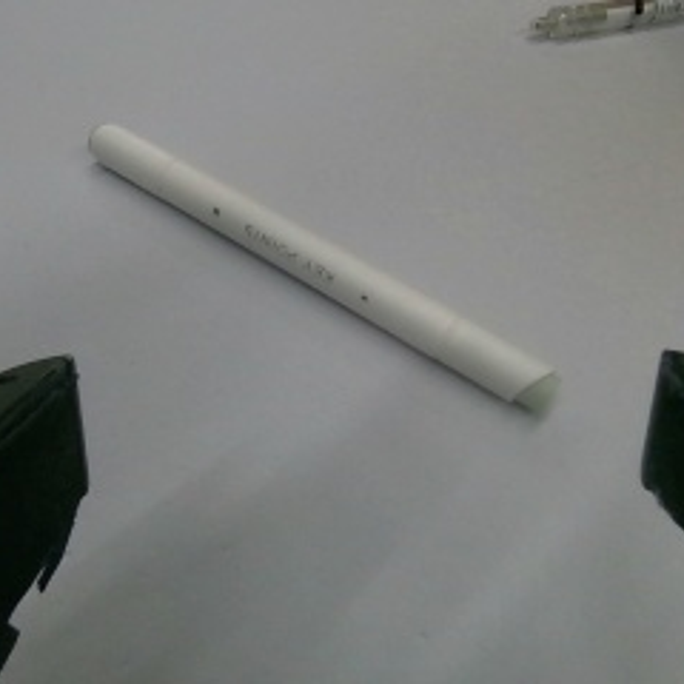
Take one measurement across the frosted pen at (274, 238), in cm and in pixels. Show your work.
Real size ≈ 14.4 cm
Endpoints: (93, 136), (552, 396)
Size in the image = sqrt((552 - 93)^2 + (396 - 136)^2) = 528 px
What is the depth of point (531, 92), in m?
0.240
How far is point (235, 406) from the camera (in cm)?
14.5
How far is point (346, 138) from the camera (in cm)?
20.9
